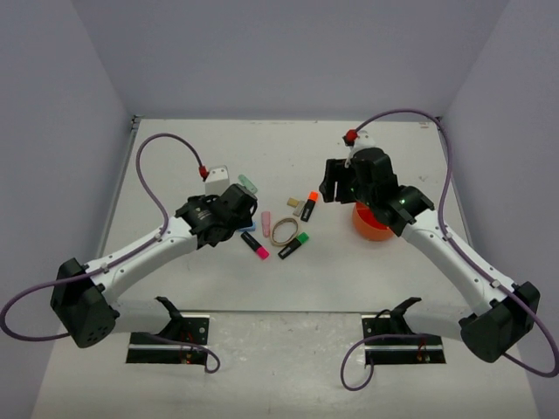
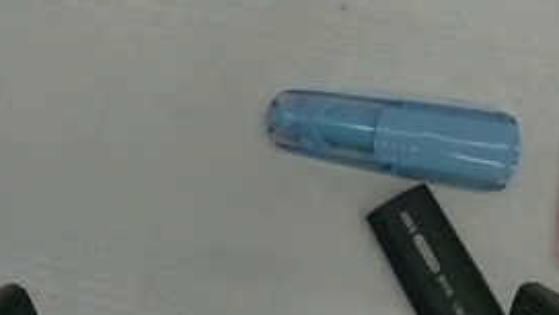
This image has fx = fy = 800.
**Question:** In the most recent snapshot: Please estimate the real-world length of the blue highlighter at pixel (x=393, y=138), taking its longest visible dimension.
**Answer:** Taking its longest dimension, the blue highlighter at pixel (x=393, y=138) measures about 86 millimeters.

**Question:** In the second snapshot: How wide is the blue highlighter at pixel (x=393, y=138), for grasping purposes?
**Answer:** The blue highlighter at pixel (x=393, y=138) measures 25 millimeters across.

